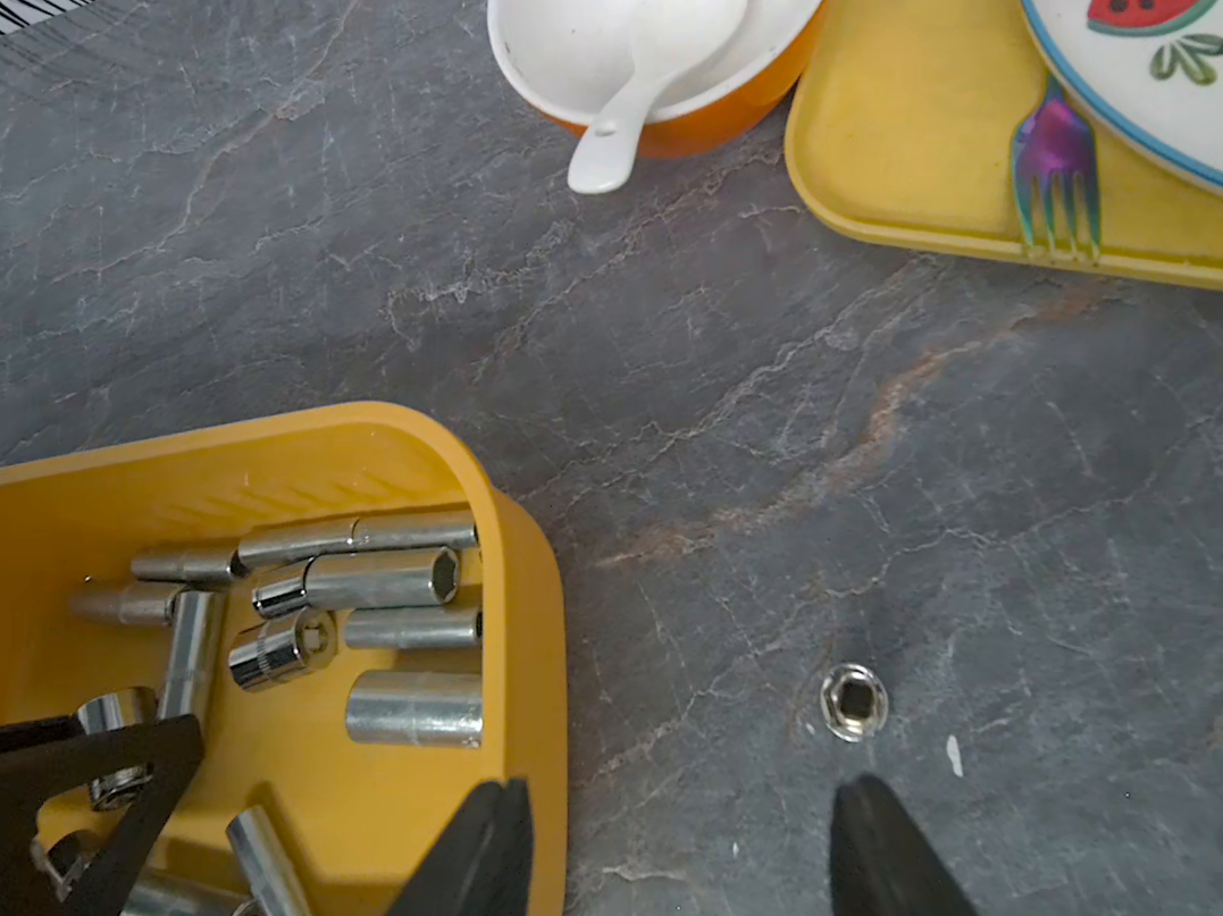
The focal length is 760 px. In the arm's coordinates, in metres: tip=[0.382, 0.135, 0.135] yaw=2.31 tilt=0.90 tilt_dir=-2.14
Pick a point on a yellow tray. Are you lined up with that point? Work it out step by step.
Yellow tray: at (921, 89)
Going straight down, the gripper lands at: (822, 767)
Offset right in the image ≈ 0.048 m
Offset up in the image ≈ 0.196 m
Image right, in the arm's axes = (cos(yaw), sin(yaw)) = (cos(2.31), sin(2.31)) = (-0.674, 0.739)
Image up, in the arm's axes = (-sin(yaw), cos(yaw)) = (-0.739, -0.674)
Move = offset right * image right + offset up * image up = 0.048 * (-0.674, 0.739) + 0.196 * (-0.739, -0.674) = (-0.177, -0.097) m
Goal = tip + move = (0.382, 0.135) + (-0.177, -0.097) = (0.205, 0.038) m
Distance to move = sqrt((-0.177)^2 + (-0.097)^2) = 0.202 m
Lined up (within 0.02 m)? 0.202 >= 0.02, so no
